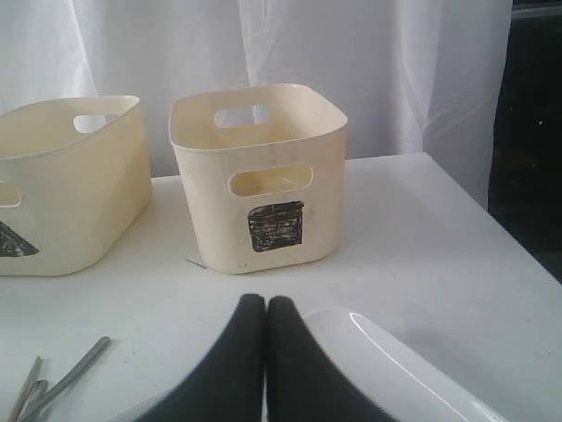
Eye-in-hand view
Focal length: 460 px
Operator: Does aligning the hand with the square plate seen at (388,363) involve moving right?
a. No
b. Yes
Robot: b
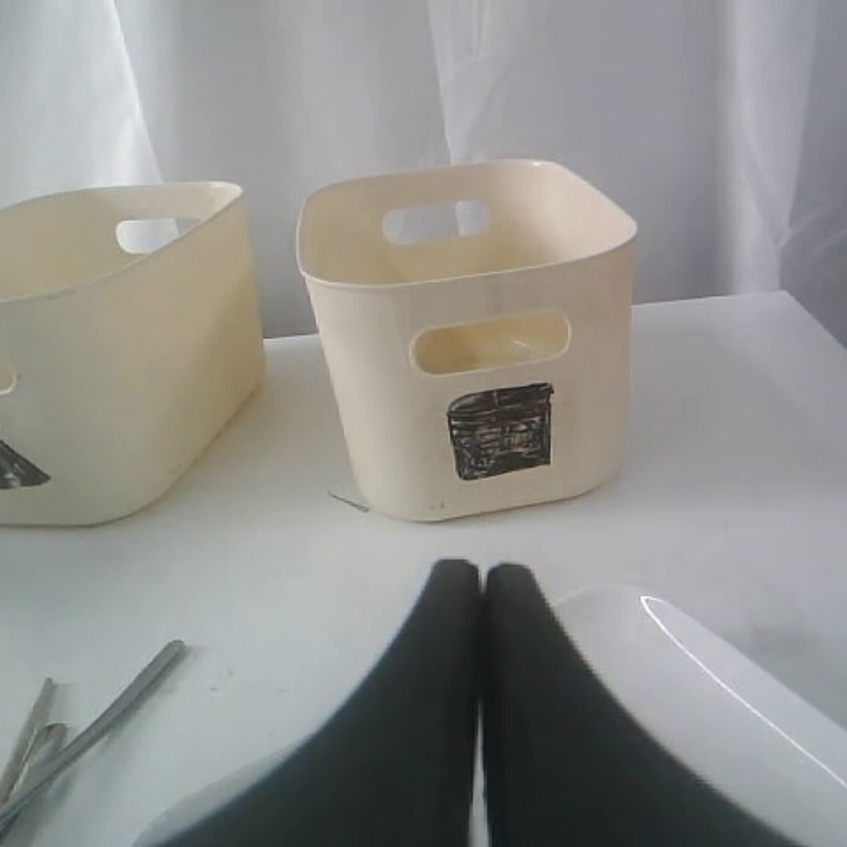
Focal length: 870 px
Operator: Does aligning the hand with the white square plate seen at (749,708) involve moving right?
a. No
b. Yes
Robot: b
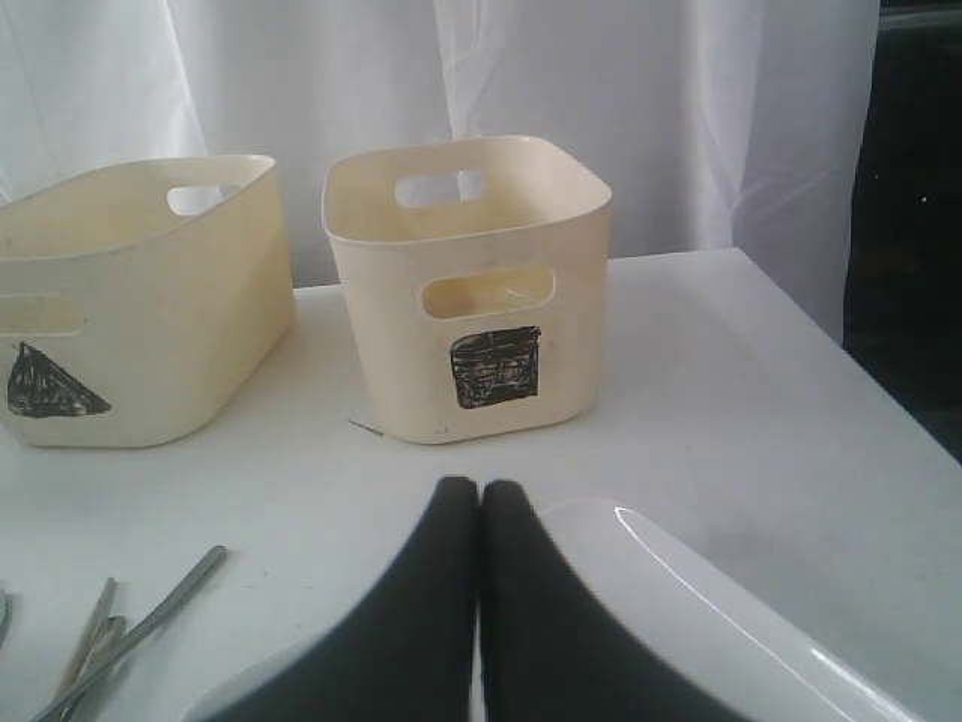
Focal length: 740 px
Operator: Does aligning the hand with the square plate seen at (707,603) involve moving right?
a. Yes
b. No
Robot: a
